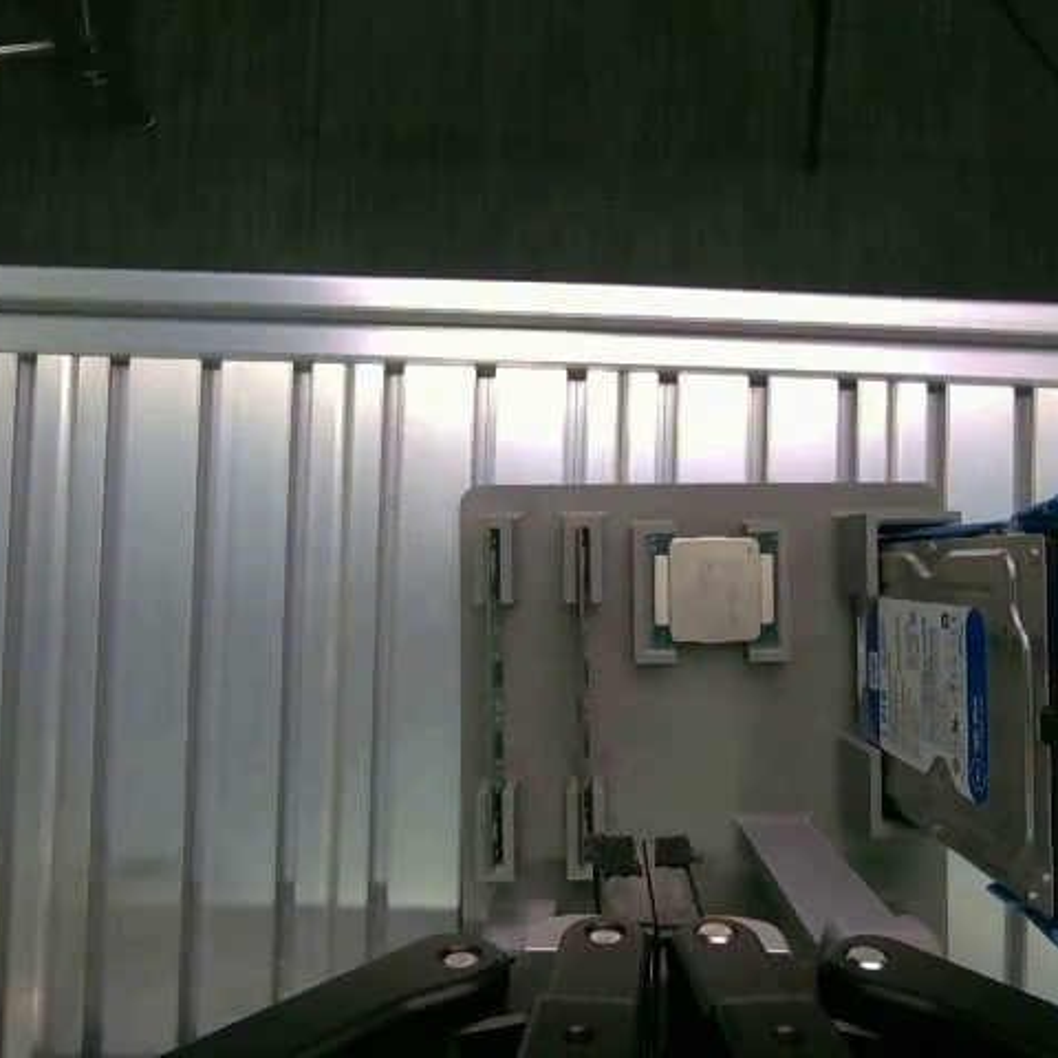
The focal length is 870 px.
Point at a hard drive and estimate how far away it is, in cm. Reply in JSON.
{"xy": [995, 671], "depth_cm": 24.9}
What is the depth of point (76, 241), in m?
1.20
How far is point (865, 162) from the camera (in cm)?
126.1
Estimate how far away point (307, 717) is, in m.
0.37
